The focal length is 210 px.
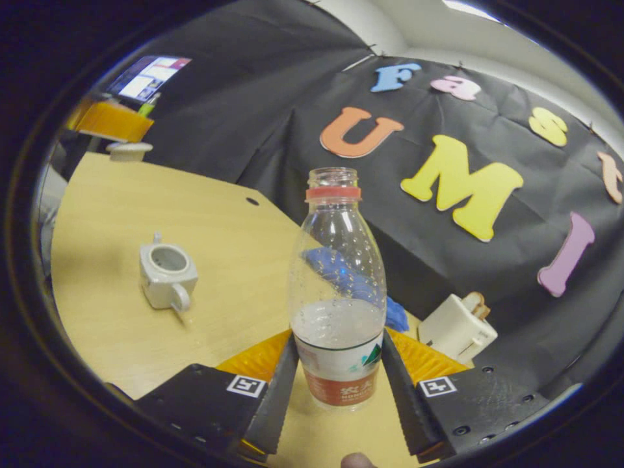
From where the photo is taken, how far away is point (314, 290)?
99 mm

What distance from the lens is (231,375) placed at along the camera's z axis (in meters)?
0.069

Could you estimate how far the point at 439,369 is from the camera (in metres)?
0.067

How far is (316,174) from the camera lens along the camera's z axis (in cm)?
10.9

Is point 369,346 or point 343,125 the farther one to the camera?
point 343,125

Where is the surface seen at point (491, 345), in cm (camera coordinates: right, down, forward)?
(52.0, 38.6, 36.3)

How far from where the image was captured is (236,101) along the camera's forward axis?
0.782 m

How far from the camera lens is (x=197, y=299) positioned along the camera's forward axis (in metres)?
0.251

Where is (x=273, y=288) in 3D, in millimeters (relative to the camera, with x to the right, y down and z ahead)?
(-74, 116, 379)

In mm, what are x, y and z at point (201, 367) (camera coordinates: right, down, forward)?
(-57, 71, 70)

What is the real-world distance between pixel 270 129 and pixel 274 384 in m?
1.062

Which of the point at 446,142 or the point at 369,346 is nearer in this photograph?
the point at 369,346

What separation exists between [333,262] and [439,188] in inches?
23.93

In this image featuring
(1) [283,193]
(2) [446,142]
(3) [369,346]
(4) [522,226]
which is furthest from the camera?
(1) [283,193]

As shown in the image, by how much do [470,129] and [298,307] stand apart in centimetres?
85.9

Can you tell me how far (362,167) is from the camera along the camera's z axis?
2.279 ft

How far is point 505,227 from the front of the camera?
0.401 meters

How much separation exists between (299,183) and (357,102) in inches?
21.47

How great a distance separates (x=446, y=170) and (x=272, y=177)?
0.739m

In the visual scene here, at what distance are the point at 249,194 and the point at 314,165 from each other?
1.020 ft

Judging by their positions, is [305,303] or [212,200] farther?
[212,200]

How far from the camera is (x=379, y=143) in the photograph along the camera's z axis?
68.8 centimetres

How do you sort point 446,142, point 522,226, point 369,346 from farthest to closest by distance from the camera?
point 446,142, point 522,226, point 369,346
